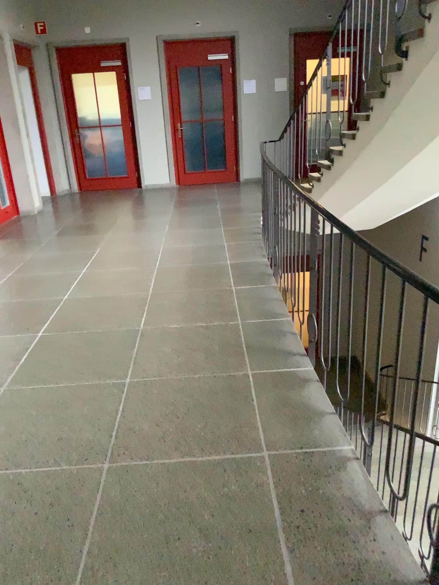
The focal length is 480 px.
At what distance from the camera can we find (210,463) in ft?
6.77

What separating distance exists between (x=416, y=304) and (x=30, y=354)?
7.92 feet

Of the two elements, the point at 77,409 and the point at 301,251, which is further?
the point at 301,251

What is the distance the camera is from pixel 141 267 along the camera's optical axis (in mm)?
4582

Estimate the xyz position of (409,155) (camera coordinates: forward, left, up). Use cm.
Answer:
(381, -150, 103)

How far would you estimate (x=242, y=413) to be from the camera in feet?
7.84

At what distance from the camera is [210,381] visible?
8.79 feet

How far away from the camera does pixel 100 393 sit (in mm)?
2604

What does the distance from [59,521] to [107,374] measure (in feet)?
3.42

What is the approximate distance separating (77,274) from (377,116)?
2.87m

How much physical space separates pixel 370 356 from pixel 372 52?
8.14 feet

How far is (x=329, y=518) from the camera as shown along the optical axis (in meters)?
1.76

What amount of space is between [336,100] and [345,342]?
9.19 feet

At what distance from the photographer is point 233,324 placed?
11.0 ft

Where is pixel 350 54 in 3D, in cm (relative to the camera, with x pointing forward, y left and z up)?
(396, -108, 190)

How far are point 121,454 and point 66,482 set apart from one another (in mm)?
253

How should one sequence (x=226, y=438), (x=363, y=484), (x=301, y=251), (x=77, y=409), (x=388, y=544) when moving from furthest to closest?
(x=301, y=251) > (x=77, y=409) > (x=226, y=438) > (x=363, y=484) > (x=388, y=544)

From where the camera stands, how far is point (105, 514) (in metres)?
1.83

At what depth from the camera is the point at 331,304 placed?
2.37 metres

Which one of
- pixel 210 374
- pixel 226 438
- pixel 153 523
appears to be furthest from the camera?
pixel 210 374

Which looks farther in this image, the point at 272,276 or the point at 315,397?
the point at 272,276

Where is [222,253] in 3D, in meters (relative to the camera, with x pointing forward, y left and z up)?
(4.86, -0.03, 0.33)

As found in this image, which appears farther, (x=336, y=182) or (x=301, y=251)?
(x=336, y=182)
